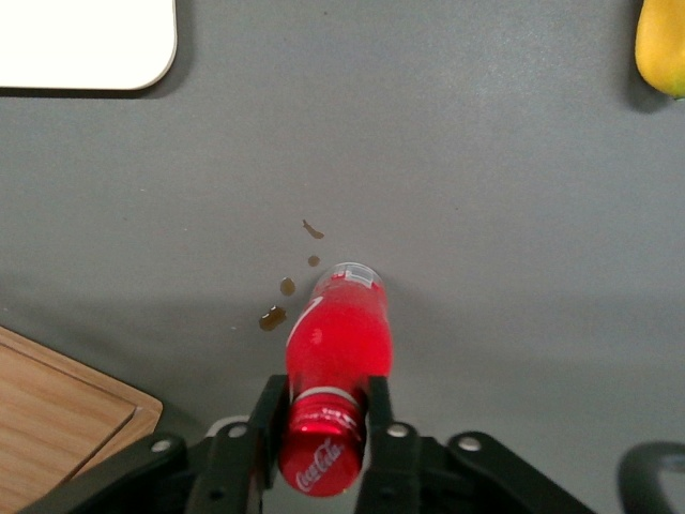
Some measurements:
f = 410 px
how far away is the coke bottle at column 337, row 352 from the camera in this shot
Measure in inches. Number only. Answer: 6.4
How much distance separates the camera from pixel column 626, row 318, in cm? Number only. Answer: 31.0
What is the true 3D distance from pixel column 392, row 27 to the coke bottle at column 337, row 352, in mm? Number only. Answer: 224
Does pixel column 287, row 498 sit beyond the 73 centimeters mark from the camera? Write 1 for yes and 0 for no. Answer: 0
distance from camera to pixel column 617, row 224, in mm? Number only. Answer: 297
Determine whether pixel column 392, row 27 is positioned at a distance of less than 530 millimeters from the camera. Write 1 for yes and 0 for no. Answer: 1
